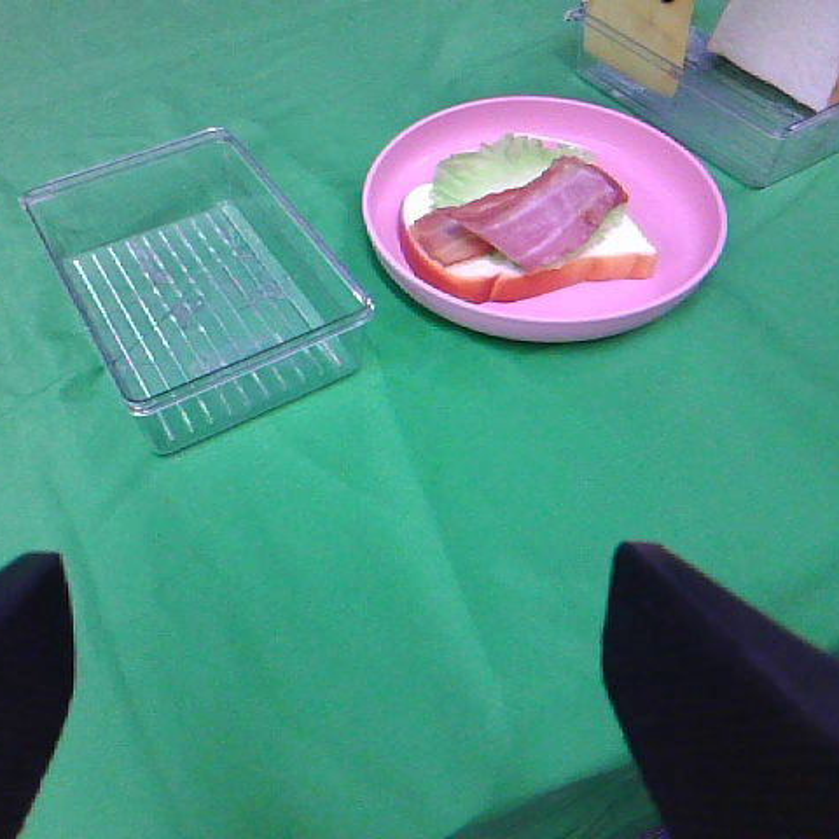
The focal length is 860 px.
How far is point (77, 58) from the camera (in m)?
0.70
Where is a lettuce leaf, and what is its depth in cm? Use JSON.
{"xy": [504, 165], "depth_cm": 54.0}
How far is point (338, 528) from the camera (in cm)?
40.7
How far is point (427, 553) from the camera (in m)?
0.40
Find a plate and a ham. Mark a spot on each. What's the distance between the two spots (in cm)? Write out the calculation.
Plate: at (672, 187), depth ≈ 53.8 cm
Ham: at (539, 222), depth ≈ 49.5 cm
Offset in the image plane ≈ 9.6 cm
Depth offset = 53.8 − 49.5 = 4.3 cm
Total distance = √(offset in the image plane² + depth offset²) = √(9.6² + 4.3²) = 10.5 cm
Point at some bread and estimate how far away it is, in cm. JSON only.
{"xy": [803, 44], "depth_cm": 59.4}
